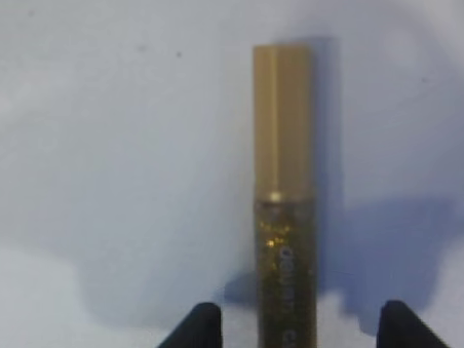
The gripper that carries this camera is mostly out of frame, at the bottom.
Input: where's the gold glue from the tool tip, lateral vertical and depth
Measure in cm. Reply in plain English.
Output: 0.4 cm to the left, 1.4 cm up and 0.1 cm forward in the gripper frame.
